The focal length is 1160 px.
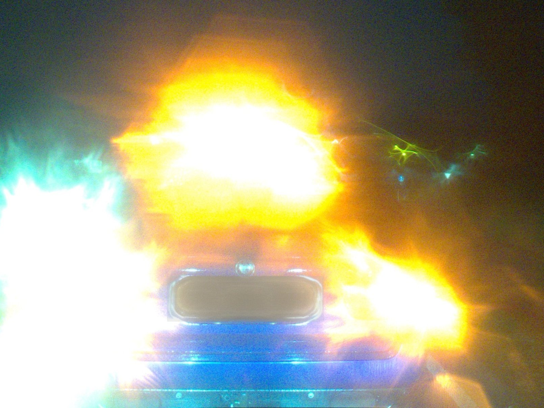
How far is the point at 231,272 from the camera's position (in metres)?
5.28

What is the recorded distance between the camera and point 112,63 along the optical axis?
5.38 meters

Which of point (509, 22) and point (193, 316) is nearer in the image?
point (193, 316)

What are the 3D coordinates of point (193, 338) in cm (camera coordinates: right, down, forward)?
(-35, 60, 527)

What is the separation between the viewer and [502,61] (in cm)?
4101

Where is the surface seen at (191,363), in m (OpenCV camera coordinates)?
(-0.36, 0.71, 5.25)

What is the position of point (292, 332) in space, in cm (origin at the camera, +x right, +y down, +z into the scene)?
(9, 58, 529)

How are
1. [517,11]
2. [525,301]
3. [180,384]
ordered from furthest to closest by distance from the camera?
[517,11] → [525,301] → [180,384]

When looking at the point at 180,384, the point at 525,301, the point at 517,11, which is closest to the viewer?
the point at 180,384

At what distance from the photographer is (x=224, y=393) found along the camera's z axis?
17.0 ft

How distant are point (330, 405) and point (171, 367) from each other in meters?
0.73

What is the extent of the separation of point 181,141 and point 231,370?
1.10 meters

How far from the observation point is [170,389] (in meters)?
5.21

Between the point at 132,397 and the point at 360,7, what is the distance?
202 centimetres

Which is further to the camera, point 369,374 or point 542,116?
point 542,116

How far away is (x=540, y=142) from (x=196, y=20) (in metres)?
33.2

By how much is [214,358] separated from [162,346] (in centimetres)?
24

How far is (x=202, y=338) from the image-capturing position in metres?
5.27

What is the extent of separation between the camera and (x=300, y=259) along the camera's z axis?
5.27m

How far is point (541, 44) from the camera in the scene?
1479 inches

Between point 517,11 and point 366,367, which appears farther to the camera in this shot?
point 517,11

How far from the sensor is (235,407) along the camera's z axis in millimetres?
5223

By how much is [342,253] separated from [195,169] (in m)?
0.77
